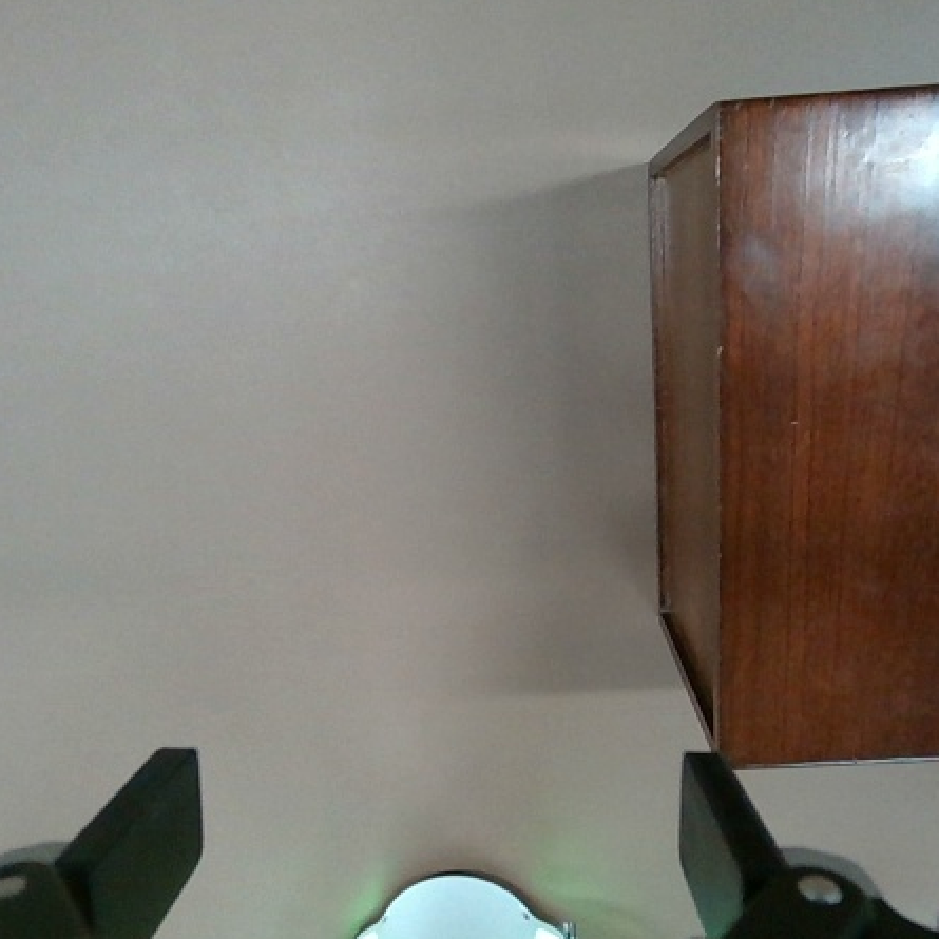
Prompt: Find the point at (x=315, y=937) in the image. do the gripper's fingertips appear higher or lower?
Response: higher

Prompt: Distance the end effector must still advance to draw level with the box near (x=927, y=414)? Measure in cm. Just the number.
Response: 24.4

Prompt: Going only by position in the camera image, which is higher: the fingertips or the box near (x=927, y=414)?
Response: the box near (x=927, y=414)

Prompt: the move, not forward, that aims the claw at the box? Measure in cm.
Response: 22.4 to the right, then 7.6 up

